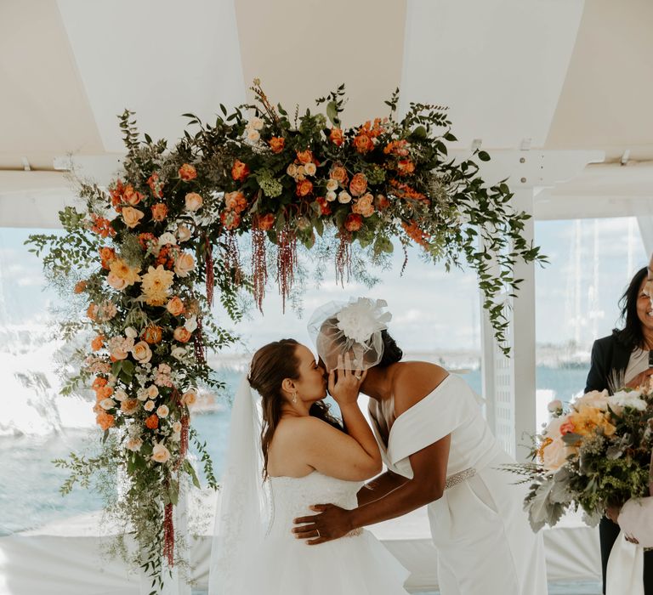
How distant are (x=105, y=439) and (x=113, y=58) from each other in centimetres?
197

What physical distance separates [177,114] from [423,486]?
2348mm

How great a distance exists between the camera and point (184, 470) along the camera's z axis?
10.2 feet

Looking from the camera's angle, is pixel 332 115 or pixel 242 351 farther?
pixel 242 351

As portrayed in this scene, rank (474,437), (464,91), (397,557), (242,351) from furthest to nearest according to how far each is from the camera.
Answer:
1. (242,351)
2. (397,557)
3. (464,91)
4. (474,437)

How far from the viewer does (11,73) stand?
4.24m

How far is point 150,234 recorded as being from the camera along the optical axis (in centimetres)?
302

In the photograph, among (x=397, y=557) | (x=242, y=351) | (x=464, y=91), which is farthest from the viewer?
(x=242, y=351)

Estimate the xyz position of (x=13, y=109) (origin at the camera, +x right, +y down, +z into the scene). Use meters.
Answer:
(-1.95, -1.17, 4.30)

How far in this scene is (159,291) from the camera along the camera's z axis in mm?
2961

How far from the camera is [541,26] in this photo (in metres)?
3.46

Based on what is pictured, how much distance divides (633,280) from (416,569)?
8.20 feet

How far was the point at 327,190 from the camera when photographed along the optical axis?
2.96 m

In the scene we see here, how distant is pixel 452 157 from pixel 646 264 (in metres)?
2.22

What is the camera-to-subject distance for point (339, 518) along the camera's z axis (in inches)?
109

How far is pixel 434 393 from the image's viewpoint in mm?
2807

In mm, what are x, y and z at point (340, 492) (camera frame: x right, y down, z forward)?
(57, 796, 2816)

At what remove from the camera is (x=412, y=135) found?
121 inches

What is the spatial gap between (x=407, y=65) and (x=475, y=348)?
37.2ft

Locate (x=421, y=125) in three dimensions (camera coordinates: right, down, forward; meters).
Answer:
(0.44, -0.80, 3.19)

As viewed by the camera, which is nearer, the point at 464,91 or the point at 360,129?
the point at 360,129

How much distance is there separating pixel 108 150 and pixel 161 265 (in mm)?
1170

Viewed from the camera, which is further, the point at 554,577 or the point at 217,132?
the point at 554,577
